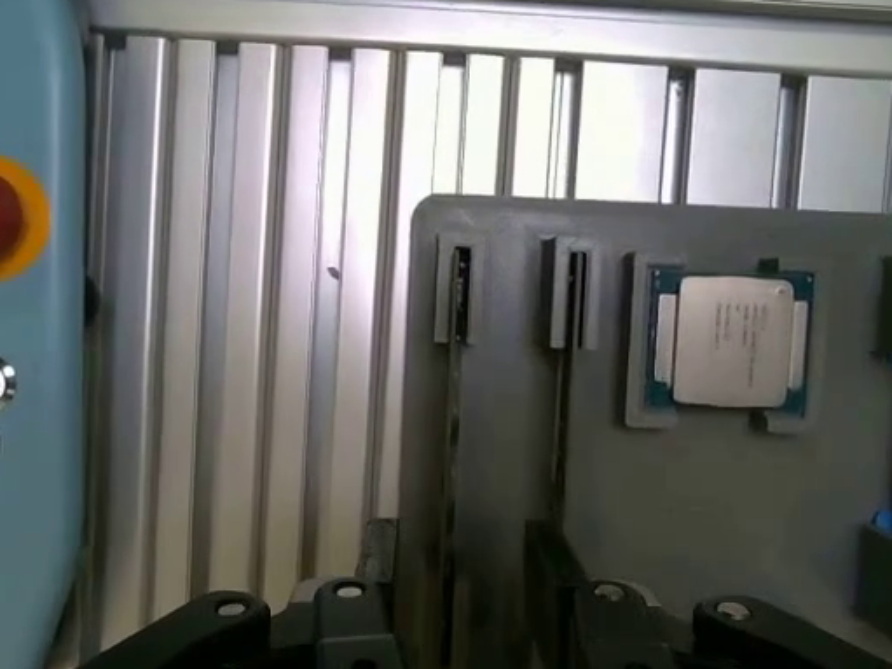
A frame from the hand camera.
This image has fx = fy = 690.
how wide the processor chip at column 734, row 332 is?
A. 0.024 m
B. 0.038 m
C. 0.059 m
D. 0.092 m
B.
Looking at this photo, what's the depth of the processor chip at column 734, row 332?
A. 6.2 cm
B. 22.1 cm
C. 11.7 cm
B.
